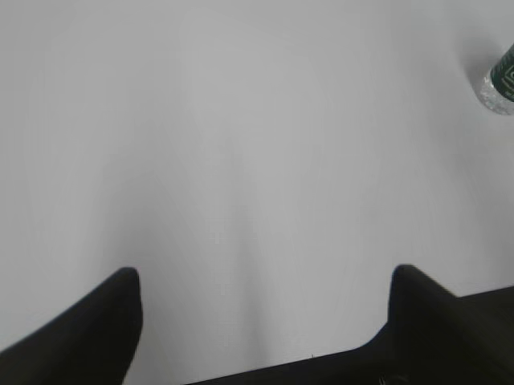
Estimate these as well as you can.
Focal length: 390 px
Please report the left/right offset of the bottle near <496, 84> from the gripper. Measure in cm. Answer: 26.4 cm to the right
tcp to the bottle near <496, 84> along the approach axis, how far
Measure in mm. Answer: 359 mm
